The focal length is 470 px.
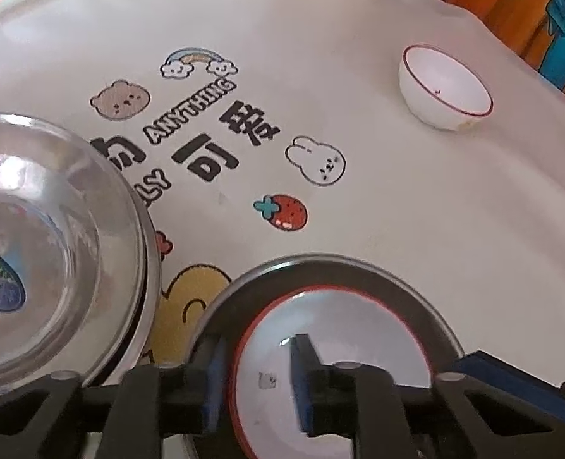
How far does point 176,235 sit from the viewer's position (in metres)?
0.242

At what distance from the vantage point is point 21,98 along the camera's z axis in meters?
0.259

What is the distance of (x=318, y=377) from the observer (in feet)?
0.331

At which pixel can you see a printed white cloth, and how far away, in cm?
[379,189], 31.1 cm

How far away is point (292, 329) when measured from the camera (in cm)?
16.0

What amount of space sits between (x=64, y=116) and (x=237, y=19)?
18.8cm

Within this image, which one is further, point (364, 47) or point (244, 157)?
point (364, 47)

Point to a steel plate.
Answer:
[411, 296]

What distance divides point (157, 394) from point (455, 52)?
1.668 feet

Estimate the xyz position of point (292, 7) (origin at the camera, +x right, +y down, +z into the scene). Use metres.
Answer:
(0.012, -0.214, 0.423)

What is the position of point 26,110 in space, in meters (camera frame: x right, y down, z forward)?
(-0.157, -0.074, 0.255)

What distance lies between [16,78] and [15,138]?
0.090 meters

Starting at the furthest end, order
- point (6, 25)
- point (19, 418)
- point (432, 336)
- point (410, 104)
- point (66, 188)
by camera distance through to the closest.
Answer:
point (410, 104) > point (6, 25) > point (66, 188) > point (432, 336) > point (19, 418)

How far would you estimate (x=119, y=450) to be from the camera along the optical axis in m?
0.064

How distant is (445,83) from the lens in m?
0.396

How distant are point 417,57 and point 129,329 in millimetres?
329

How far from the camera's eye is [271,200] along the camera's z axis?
0.903ft

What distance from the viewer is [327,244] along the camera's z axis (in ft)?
0.885

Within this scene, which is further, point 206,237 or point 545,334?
point 545,334
